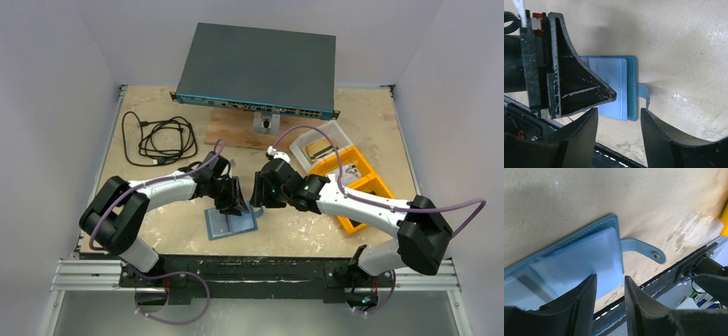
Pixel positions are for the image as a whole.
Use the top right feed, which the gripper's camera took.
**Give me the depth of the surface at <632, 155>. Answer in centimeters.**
26.9 centimeters

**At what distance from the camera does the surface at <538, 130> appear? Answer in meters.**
0.357 meters

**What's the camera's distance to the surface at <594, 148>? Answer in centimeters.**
30.5 centimeters

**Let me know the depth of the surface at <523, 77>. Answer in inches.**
5.5 inches

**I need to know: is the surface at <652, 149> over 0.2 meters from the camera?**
No

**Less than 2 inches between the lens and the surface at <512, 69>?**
No

